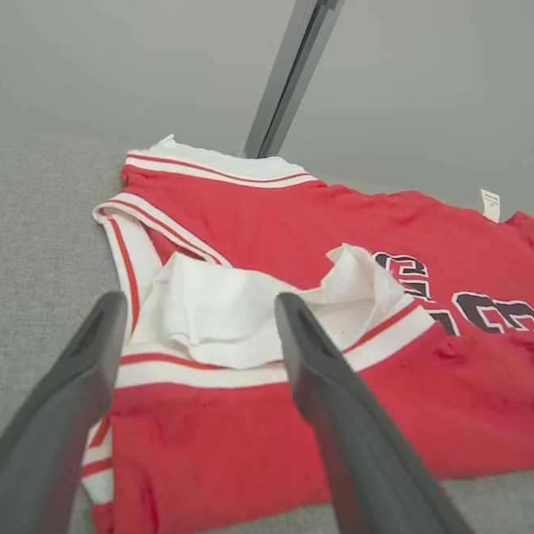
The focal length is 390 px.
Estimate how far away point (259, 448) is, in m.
0.144
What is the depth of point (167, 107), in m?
0.577
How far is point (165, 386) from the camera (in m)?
0.148
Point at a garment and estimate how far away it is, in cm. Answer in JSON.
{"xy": [525, 378], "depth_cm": 19.9}
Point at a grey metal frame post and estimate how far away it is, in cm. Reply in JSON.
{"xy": [280, 103], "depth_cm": 61.4}
